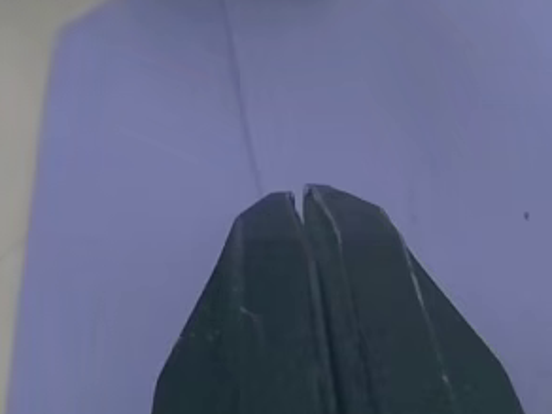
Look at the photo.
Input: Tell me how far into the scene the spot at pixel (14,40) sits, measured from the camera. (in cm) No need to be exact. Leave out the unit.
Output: 13
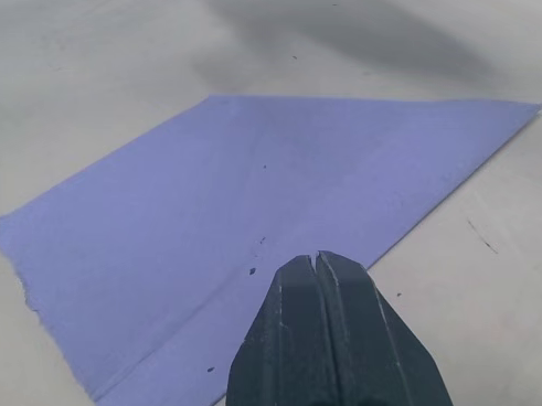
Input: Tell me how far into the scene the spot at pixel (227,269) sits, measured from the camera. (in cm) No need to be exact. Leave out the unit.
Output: 11
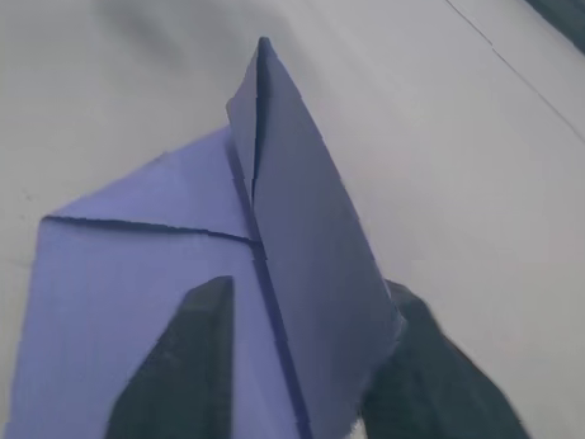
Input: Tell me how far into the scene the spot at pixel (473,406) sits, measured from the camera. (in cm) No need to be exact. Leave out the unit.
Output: 6
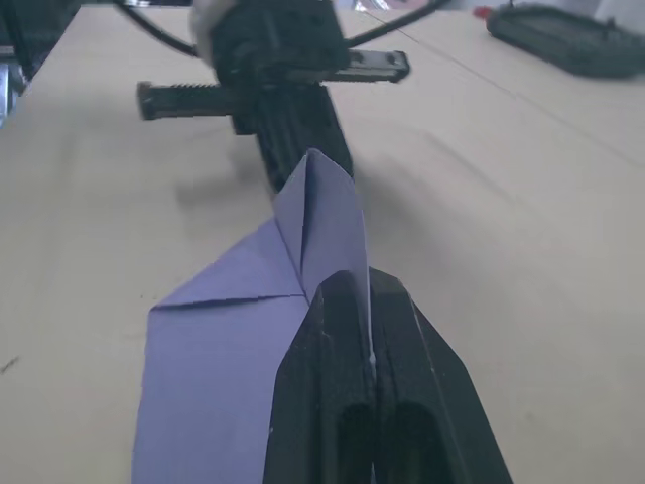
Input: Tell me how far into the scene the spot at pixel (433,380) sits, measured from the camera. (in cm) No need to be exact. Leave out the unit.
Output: 6
